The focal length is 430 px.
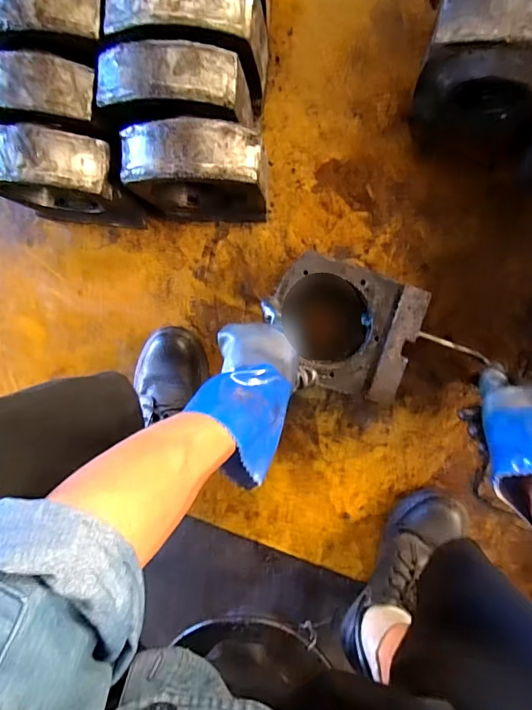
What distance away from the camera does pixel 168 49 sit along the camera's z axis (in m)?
0.454

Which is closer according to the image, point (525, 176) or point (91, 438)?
point (91, 438)

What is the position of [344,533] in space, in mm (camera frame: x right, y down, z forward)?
(121, 277, 665)

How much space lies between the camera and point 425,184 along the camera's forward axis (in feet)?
2.008

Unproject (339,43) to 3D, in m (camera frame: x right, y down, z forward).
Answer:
(0.106, -0.447, 0.614)

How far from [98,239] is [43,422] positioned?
386 millimetres

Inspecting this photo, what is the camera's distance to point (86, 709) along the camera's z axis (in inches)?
8.38

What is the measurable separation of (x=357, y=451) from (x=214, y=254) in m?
0.374

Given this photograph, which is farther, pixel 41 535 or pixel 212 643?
pixel 212 643

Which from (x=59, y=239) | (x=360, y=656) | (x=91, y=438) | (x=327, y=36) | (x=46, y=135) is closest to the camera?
(x=91, y=438)

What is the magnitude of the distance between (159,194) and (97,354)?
284mm

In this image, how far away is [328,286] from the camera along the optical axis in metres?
0.611

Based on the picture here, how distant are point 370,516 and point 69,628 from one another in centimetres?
51.6

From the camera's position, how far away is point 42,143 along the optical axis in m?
0.478

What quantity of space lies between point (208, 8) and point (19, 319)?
20.46 inches

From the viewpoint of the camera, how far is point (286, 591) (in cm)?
68.1

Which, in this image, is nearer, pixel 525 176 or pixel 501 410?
pixel 501 410

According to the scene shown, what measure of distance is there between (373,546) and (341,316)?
360mm

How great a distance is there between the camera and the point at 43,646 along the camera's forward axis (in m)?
0.208

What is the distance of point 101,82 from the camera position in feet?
1.579

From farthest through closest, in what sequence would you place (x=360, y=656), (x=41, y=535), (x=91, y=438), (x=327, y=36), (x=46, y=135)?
(x=327, y=36), (x=360, y=656), (x=46, y=135), (x=91, y=438), (x=41, y=535)

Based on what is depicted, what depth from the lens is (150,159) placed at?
47.9cm

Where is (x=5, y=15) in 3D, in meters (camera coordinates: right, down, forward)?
(-0.287, -0.375, 0.472)
